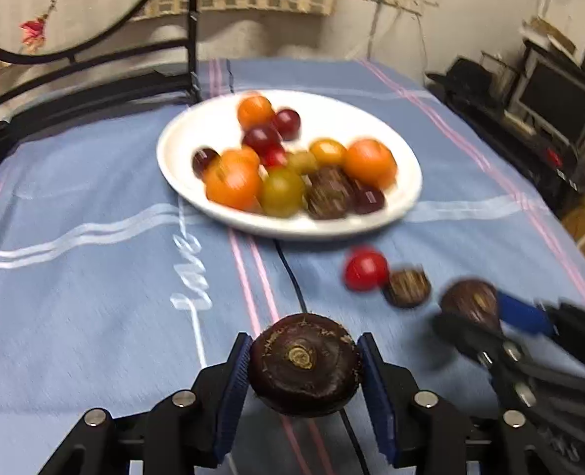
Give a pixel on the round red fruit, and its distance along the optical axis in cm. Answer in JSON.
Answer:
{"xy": [366, 269], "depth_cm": 19.9}

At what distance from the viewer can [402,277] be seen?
0.664ft

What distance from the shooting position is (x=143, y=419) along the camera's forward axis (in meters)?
0.068

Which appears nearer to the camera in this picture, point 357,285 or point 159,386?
point 159,386

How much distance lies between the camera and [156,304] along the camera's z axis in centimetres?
18.5

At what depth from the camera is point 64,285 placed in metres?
0.183

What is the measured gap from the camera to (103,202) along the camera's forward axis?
0.246 meters

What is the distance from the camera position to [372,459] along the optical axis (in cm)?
13.2

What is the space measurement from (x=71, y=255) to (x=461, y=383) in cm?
31.1

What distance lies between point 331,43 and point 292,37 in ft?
0.504

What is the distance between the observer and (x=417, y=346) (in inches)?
7.26

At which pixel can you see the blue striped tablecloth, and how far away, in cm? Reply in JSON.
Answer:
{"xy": [61, 288], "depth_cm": 18.1}

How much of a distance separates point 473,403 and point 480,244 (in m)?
0.163

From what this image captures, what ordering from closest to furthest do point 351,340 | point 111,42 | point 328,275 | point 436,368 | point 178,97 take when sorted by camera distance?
point 351,340 < point 436,368 < point 328,275 < point 178,97 < point 111,42

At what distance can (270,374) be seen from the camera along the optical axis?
0.098 metres

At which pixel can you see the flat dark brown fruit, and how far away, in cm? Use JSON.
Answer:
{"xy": [407, 288], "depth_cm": 19.8}

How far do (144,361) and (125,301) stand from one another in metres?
0.047

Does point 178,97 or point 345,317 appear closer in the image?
point 345,317

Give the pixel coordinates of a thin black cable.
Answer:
[294,282]

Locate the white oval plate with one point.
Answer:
(189,149)

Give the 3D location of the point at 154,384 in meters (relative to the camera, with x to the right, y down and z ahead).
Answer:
(-0.082, 0.084, 0.149)

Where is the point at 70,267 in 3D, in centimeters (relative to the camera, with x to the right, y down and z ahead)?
(-17.7, 1.9, 19.4)
